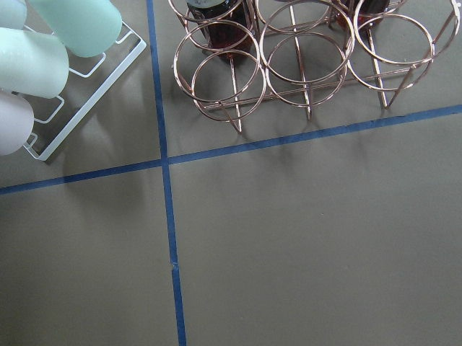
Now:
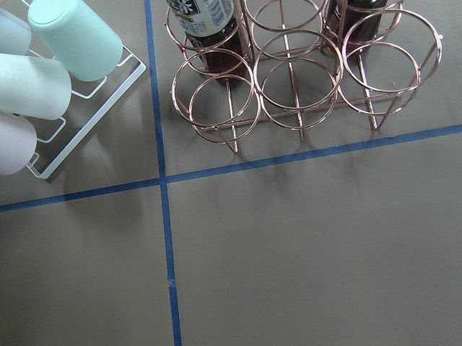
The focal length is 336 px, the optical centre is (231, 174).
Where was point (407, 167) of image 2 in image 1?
[418, 147]
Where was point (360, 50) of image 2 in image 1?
[370, 23]
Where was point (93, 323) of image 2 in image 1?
[95, 306]
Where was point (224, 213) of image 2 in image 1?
[227, 195]
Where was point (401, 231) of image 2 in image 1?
[411, 212]
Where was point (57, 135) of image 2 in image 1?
[55, 115]
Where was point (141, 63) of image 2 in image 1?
[141, 40]
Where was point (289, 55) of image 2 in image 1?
[296, 30]
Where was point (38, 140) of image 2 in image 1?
[35, 121]
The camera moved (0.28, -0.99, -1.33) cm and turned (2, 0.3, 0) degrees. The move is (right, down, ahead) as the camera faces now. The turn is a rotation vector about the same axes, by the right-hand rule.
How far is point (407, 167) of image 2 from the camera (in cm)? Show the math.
Same point in image 1: (418, 147)
Lens distortion: small
Corrected for the turn = (418, 147) rotated by (-2, -0.3, 0) degrees = (415, 159)
Shift in x = 415 − 407 = 8 px, too small to triangulate
Depth by eye ≈ 39.9 cm
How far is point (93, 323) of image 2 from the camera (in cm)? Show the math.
Same point in image 1: (95, 306)
Lens distortion: small
Corrected for the turn = (95, 306) rotated by (-2, -0.3, 0) degrees = (91, 320)
Shift in y = 320 − 323 = -3 px, too small to triangulate
Depth by eye ≈ 44.0 cm
